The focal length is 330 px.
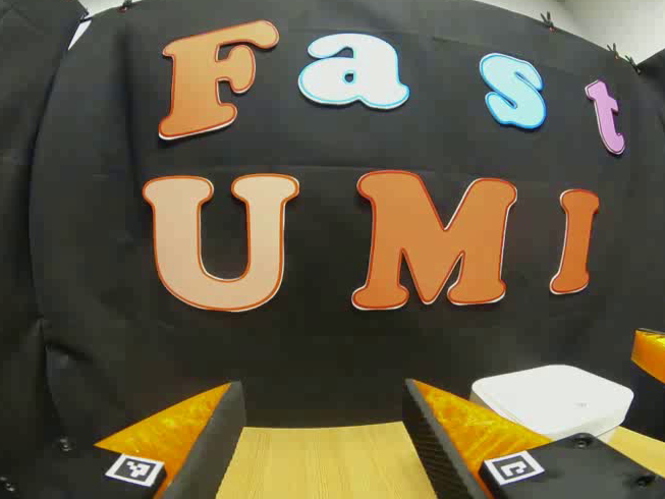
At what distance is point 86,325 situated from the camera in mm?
537

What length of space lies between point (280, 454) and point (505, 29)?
51.65 inches

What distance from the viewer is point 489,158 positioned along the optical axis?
0.65 m

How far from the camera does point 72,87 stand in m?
0.51

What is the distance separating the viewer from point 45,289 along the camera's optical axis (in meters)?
0.47

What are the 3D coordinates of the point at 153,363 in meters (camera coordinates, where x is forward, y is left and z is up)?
(0.629, 0.410, -0.300)

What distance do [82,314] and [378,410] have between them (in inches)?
28.08

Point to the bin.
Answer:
[553,399]

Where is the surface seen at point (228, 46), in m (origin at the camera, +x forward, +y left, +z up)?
(0.600, 0.239, 0.544)

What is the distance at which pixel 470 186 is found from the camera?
64.1cm

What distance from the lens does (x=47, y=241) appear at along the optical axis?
48.2 centimetres

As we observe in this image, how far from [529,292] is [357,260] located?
16.66 inches

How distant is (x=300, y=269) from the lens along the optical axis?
65.1 centimetres

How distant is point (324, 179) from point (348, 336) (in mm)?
374

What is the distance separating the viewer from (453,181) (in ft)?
2.10

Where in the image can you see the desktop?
[300, 493]
